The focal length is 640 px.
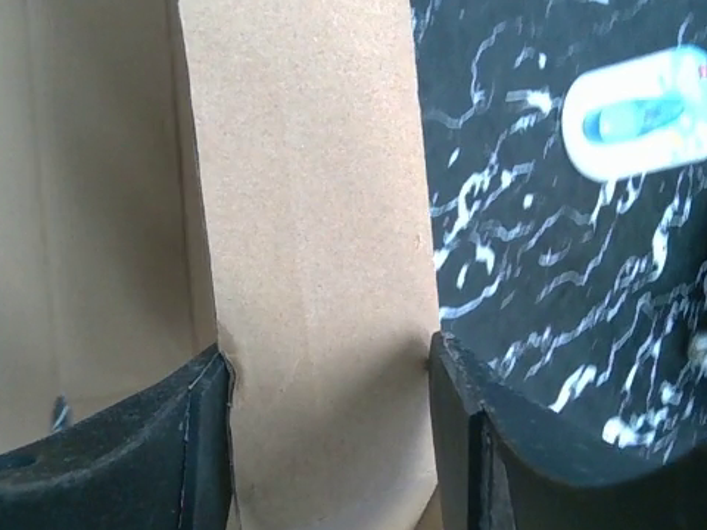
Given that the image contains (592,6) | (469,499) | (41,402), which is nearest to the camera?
(469,499)

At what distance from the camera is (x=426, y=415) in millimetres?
148

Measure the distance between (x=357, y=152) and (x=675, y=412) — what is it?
15.92 inches

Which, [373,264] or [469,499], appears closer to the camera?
[469,499]

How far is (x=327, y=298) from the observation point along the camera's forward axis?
13.5 cm

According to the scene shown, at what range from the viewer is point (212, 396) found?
0.119m

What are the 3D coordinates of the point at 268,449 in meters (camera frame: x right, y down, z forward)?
(-0.017, 0.037, 0.127)

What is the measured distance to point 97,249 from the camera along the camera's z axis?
28.8 centimetres

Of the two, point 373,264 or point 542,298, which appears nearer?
point 373,264

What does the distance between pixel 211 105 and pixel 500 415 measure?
0.079 meters

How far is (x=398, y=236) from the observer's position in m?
0.146

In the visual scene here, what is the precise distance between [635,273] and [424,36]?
21.6 centimetres

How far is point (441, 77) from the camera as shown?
0.369 metres

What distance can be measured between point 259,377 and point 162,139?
0.671ft

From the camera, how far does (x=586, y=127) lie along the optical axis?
0.413m

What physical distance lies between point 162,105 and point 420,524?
23.0 cm

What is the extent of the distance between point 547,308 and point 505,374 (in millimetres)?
51

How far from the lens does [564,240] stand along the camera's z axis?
406 millimetres

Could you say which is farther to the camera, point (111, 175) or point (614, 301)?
point (614, 301)

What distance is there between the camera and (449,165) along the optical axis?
1.214 ft

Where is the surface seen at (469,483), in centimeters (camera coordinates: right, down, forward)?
(1.9, 3.7, 10.6)

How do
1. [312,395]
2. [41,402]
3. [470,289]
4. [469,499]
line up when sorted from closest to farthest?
[469,499]
[312,395]
[41,402]
[470,289]

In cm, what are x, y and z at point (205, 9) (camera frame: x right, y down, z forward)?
(-2.9, -5.0, 12.5)
